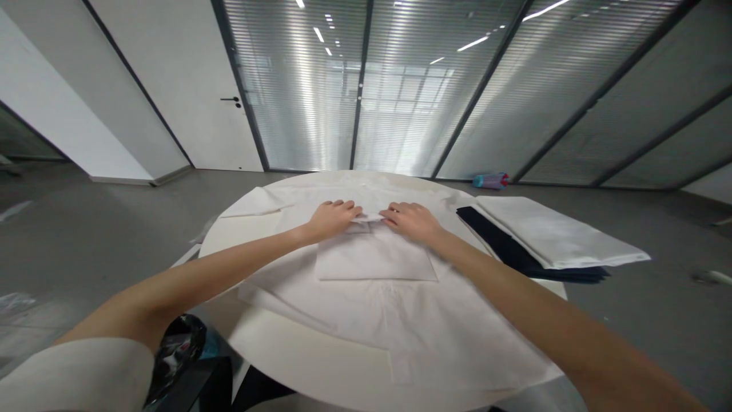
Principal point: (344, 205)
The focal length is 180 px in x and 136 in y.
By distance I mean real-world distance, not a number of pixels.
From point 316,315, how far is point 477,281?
0.840ft

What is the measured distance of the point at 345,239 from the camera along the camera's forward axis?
1.280 ft

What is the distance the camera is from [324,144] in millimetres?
4618

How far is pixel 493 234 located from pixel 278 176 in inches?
93.43

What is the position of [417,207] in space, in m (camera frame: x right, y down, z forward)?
(0.145, 0.004, 0.360)

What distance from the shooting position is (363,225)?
0.431 metres

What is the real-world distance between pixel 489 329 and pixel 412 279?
129 millimetres

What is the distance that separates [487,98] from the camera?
1998 millimetres

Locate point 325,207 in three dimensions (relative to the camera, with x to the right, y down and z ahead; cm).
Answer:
(-4.0, 0.4, 36.5)

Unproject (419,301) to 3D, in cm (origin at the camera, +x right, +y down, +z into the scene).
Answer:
(12.2, 20.8, 29.8)

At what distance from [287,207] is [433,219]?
0.376m

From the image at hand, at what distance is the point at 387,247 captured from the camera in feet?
1.236

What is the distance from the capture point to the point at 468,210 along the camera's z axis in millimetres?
468

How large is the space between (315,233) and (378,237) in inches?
6.06

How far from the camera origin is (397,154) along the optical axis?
208.31 inches

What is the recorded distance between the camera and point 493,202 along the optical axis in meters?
0.418

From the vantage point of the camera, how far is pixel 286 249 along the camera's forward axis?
29.3 centimetres

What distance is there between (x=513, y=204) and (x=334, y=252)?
417 mm
